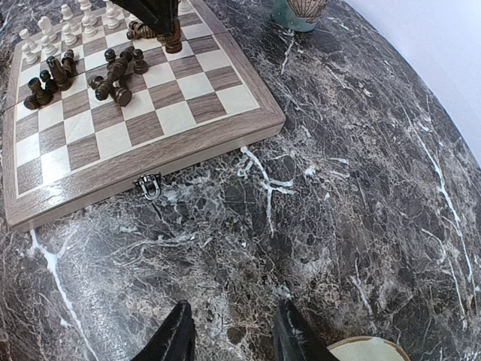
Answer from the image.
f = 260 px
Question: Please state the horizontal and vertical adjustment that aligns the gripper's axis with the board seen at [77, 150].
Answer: left by 0.143m, up by 0.024m

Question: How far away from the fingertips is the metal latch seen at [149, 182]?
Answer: 0.155m

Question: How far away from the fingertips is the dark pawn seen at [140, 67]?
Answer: 0.241m

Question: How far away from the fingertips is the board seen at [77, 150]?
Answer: 0.197m

